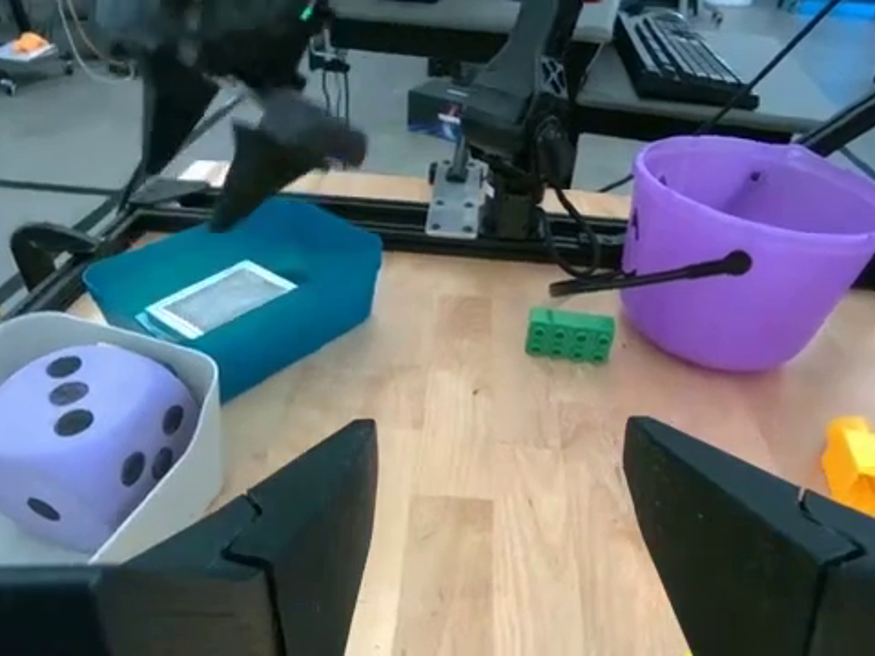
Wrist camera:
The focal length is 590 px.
Prompt: If a scanner bar swept this photo starting at its right side, which would it pass over sooner, the blue block at 298,239 or the yellow-orange studded block at 864,465?
Response: The yellow-orange studded block.

Prompt: Which wording, farther from or closer to, turns 'the purple die at 82,427 is ___ the lens than the blue block at 298,239' into an incorrect statement?
Response: Farther from.

Prompt: Which way, left or right, should the view swing so the shot moves off the yellow-orange studded block at 864,465 and onto the blue block at 298,239?
Response: Left.

Prompt: If this picture were rotated 90 degrees clockwise, which of the purple die at 82,427 or the blue block at 298,239 would be further left?
Response: The purple die.

Prompt: Does the blue block at 298,239 miss out on being the less distant of it and the yellow-orange studded block at 864,465 from the lens?
Response: Yes.

